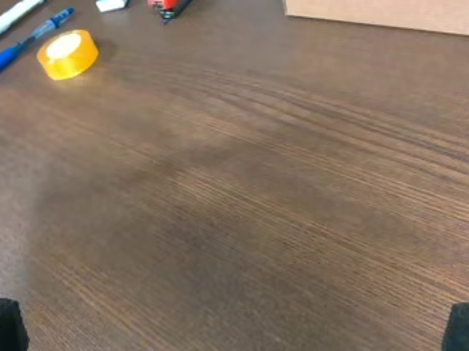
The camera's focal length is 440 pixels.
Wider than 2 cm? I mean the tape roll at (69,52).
yes
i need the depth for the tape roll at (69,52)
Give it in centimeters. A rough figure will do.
42 cm
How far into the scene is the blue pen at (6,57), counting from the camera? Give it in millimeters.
465 mm
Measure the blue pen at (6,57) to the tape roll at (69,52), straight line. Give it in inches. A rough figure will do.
4 in
